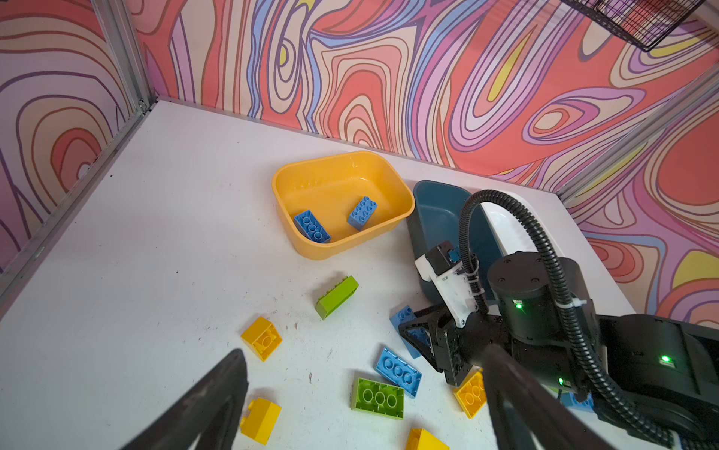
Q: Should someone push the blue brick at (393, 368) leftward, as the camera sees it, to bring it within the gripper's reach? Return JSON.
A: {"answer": "yes"}
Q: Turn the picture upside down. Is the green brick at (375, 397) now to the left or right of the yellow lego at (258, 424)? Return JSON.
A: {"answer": "left"}
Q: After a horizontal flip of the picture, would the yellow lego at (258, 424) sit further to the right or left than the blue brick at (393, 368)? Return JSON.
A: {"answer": "right"}
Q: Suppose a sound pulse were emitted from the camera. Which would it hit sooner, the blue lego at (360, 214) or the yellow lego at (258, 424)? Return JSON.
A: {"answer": "the yellow lego"}
